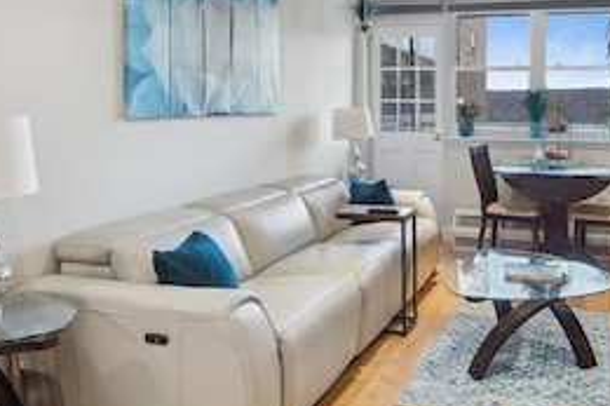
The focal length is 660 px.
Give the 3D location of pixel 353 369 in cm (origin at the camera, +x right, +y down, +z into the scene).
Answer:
(27, 84, 343)

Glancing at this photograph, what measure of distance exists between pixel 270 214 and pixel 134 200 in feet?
2.62

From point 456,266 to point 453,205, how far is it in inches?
101

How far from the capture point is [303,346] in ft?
8.94

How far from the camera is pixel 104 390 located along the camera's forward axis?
8.55 feet

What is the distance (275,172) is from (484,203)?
171 cm

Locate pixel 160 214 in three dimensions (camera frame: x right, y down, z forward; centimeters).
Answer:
(-70, 5, 350)

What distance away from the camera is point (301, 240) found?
418 centimetres

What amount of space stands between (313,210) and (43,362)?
96.2 inches

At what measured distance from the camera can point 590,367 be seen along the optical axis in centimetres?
321

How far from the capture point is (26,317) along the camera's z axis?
2332 mm

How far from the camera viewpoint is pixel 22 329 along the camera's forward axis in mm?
2213

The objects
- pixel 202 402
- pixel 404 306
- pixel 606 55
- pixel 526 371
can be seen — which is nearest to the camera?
pixel 202 402

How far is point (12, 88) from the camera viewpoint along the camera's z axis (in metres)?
2.76

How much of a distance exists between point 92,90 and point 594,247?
440 cm

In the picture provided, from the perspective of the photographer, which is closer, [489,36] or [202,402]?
[202,402]

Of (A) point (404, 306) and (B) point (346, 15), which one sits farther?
(B) point (346, 15)

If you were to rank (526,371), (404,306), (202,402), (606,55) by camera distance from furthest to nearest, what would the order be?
(606,55)
(404,306)
(526,371)
(202,402)

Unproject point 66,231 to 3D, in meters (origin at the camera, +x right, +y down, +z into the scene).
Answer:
(-1.00, 0.11, 3.07)

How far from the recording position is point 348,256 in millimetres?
3762

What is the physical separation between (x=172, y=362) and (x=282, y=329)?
0.43m

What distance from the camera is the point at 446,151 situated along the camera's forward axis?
6.20 m

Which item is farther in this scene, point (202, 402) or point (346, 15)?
point (346, 15)
